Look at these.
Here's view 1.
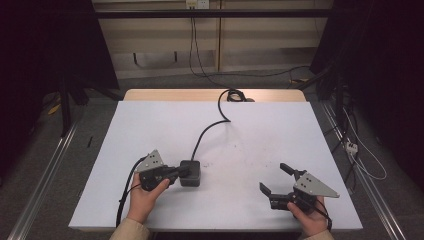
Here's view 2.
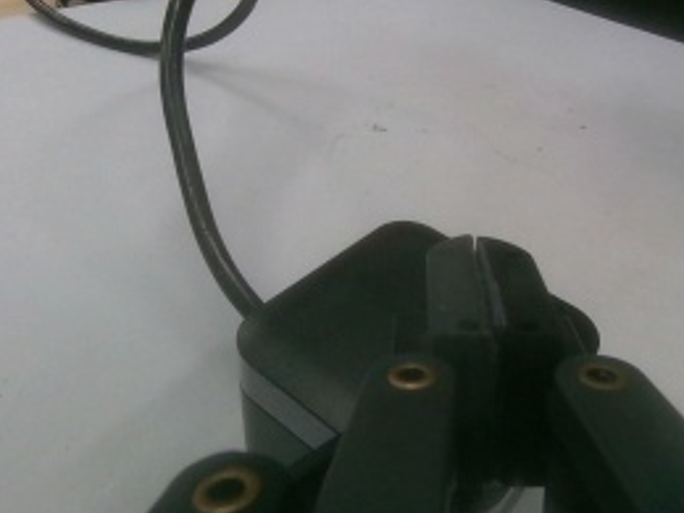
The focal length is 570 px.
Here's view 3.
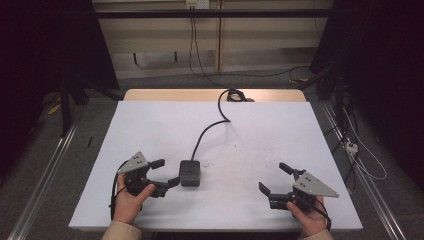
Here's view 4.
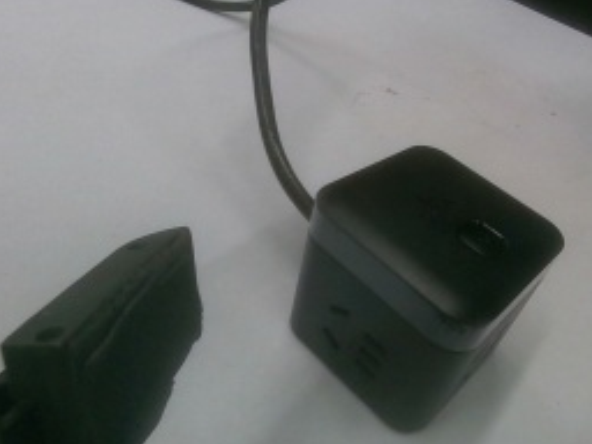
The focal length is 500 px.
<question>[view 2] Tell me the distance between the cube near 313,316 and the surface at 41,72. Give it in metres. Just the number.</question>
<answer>0.262</answer>
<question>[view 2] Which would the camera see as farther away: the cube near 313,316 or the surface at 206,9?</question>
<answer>surface at 206,9</answer>
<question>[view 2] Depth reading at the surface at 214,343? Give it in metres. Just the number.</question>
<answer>0.186</answer>
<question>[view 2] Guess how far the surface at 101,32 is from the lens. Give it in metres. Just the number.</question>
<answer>0.337</answer>
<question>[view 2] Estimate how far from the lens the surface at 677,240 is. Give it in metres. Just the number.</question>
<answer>0.244</answer>
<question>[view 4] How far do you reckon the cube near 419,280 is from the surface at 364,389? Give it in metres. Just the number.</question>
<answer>0.049</answer>
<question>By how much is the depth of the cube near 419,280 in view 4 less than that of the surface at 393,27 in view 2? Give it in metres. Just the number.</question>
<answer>0.288</answer>
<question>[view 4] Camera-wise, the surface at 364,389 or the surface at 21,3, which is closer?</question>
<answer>surface at 364,389</answer>
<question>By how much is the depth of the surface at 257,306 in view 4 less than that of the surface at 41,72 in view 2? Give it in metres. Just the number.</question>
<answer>0.126</answer>
